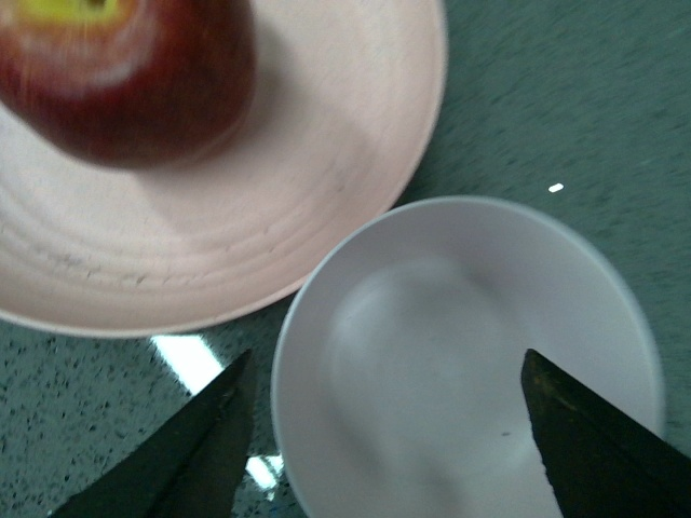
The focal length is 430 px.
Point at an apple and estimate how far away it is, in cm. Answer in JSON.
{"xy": [129, 75], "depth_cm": 11.3}
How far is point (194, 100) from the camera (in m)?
0.125
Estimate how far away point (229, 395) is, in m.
0.082
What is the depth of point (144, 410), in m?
0.165
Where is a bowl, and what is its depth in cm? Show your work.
Location: (325, 282)
Endpoints: (274, 357), (658, 357)
Size in the image = 658 - 274 = 384 px
True size ≈ 11.4 cm
Depth = focal length × true size / size in the image = 430 × 11.4 / 384 = 12.8 cm
